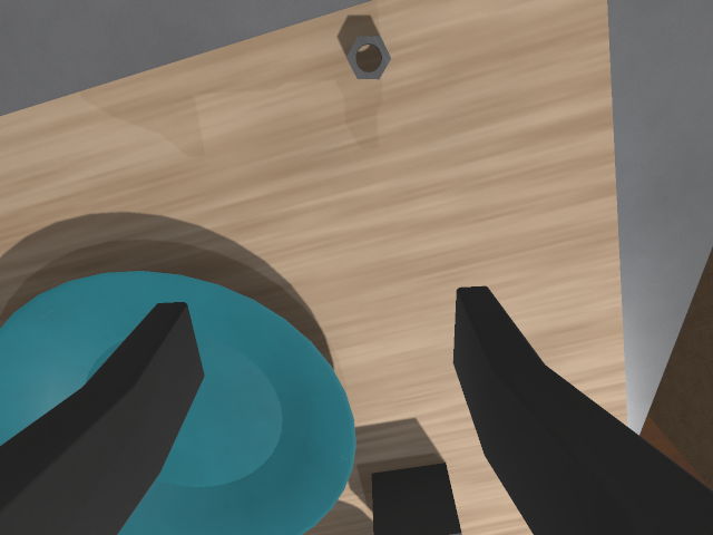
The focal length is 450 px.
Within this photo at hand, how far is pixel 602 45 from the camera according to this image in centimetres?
19.2

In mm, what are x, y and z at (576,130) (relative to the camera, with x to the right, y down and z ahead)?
(100, -62, 205)

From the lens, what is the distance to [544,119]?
20.3cm

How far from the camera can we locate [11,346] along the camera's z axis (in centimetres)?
22.6

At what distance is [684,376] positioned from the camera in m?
0.556

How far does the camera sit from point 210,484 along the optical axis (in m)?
0.286

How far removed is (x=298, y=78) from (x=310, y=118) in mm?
17

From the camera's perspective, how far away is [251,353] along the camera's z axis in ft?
0.805

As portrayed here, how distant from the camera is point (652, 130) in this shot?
0.205 meters

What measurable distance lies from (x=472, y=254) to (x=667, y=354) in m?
0.129

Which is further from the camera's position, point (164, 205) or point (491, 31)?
point (164, 205)

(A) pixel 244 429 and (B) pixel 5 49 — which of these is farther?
(A) pixel 244 429

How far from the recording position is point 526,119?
0.667 feet

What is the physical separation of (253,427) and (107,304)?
0.353ft

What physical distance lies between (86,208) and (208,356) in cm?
9.6

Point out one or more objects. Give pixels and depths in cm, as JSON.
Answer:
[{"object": "plate", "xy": [238, 424], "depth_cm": 26.7}, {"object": "nut", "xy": [379, 46], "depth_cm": 18.4}, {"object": "cube", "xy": [414, 502], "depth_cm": 26.2}]

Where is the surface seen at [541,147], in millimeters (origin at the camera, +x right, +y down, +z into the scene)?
(85, -55, 208)

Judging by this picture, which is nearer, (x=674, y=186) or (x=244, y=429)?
(x=674, y=186)
